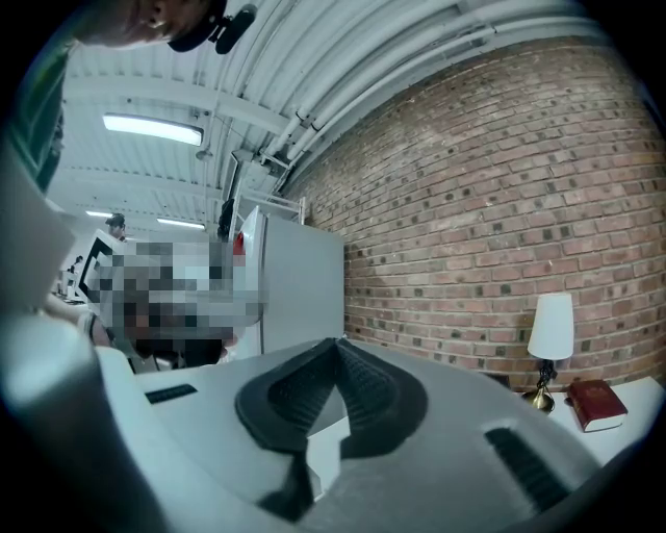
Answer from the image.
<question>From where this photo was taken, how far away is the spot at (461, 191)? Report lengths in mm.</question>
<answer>531 mm</answer>
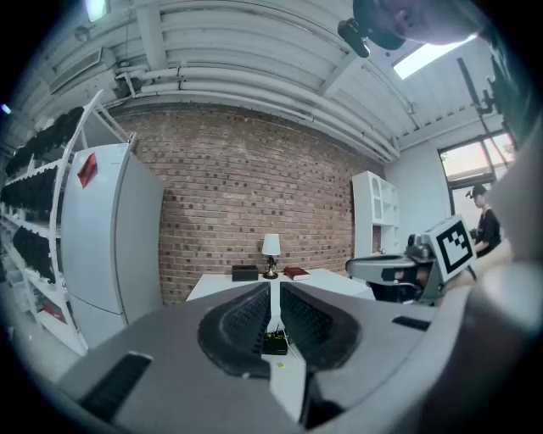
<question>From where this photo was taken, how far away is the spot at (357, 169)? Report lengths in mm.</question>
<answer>1669 mm</answer>
